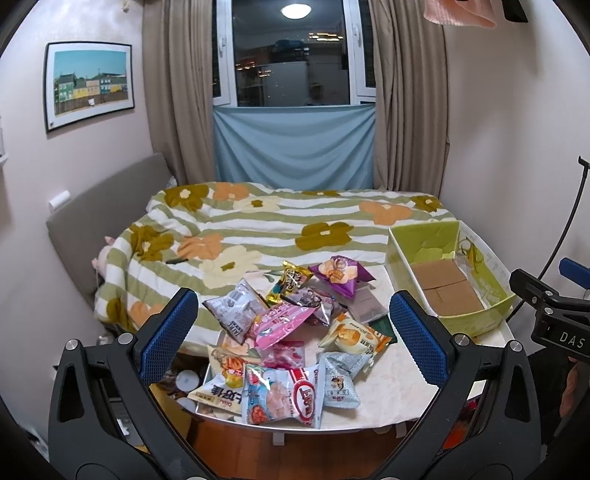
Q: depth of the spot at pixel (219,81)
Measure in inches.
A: Roughly 54.9 in from the viewpoint.
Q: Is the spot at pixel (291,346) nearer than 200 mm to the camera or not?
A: No
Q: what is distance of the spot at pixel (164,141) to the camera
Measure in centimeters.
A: Estimated at 143.8 cm.
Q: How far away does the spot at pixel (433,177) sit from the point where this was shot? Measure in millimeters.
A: Roughly 1472 mm.
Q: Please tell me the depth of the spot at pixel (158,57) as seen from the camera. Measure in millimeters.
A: 1083 mm.
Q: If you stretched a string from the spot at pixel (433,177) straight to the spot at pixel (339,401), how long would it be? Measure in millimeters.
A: It comes to 1675 mm.
